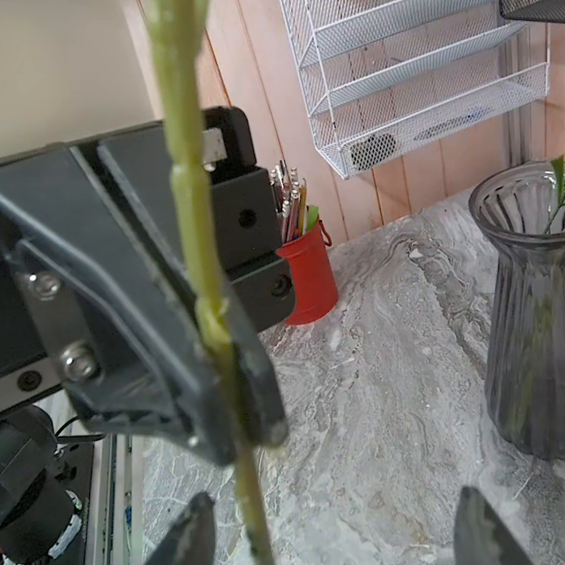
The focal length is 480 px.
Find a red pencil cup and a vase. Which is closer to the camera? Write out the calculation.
Red pencil cup: at (306, 252), depth: about 58.4 cm
Vase: at (549, 403), depth: about 37.0 cm
Compare the depths: 37.0 < 58.4
Closer: vase
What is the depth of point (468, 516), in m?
0.086
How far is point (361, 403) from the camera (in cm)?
50.2
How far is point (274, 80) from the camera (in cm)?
68.4
